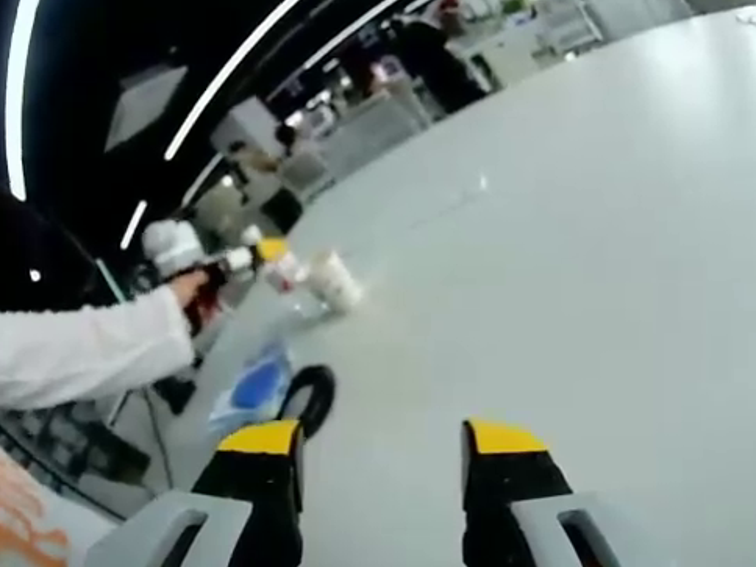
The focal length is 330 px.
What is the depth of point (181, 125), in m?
3.79
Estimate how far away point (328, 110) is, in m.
3.38
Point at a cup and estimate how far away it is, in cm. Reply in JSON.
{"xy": [333, 283], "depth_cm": 45.8}
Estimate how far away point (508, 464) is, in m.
0.07
